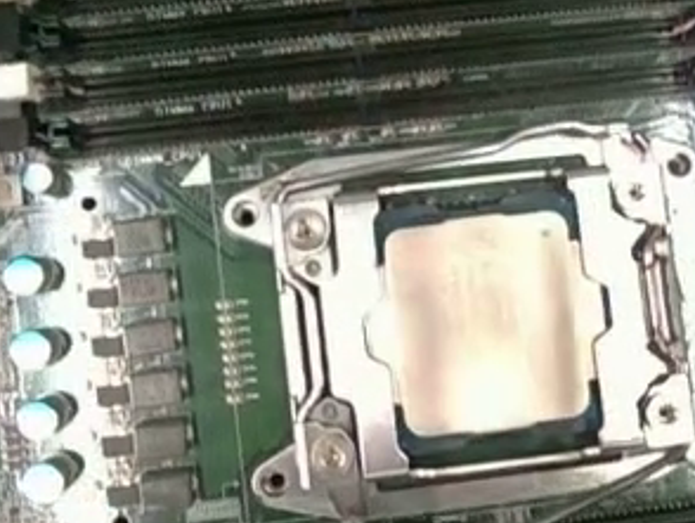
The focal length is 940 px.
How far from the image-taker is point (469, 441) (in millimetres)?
197

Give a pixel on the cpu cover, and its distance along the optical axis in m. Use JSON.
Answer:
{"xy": [651, 313], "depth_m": 0.195}

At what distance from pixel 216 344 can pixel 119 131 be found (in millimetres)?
49

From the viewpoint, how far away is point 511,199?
19.5 cm

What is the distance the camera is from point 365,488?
0.196 m

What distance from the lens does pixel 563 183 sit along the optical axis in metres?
0.195

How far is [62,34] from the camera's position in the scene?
0.190 metres

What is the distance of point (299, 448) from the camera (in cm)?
19.5

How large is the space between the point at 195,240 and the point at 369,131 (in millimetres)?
43

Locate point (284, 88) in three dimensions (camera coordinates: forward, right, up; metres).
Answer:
(0.199, -0.013, 0.037)

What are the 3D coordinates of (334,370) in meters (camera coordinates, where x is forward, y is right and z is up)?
(0.193, -0.002, -0.022)

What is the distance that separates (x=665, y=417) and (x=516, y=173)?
0.195 feet

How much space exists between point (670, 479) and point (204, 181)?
117mm

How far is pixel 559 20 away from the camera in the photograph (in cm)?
20.0

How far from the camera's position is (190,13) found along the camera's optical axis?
0.198 metres
